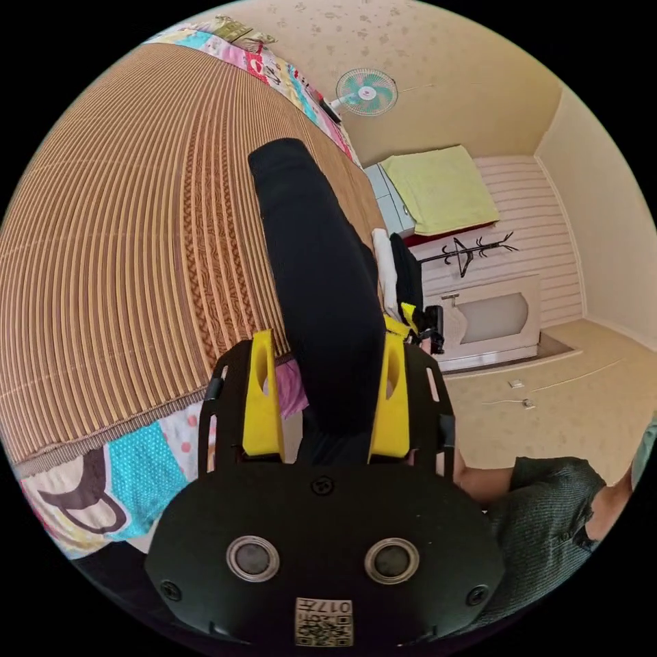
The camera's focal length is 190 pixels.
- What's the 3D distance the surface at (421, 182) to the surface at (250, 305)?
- 2.341 meters
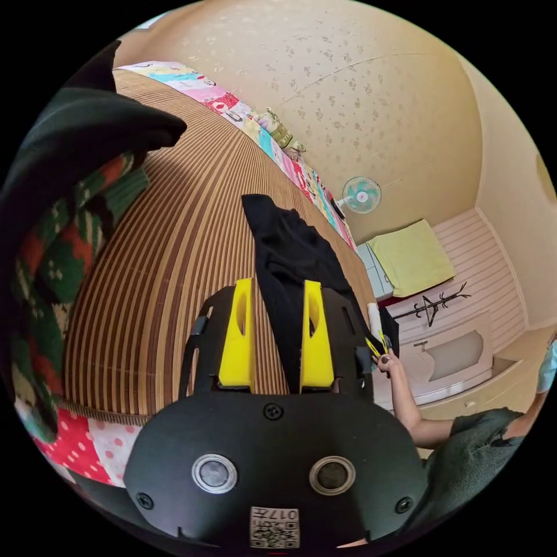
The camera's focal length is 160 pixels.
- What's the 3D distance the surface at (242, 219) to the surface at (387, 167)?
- 2.003 meters
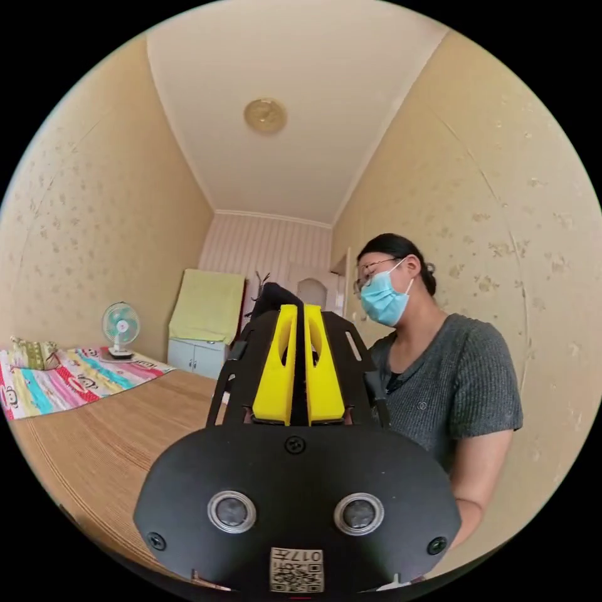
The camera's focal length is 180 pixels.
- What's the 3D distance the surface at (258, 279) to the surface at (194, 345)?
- 1.442 meters
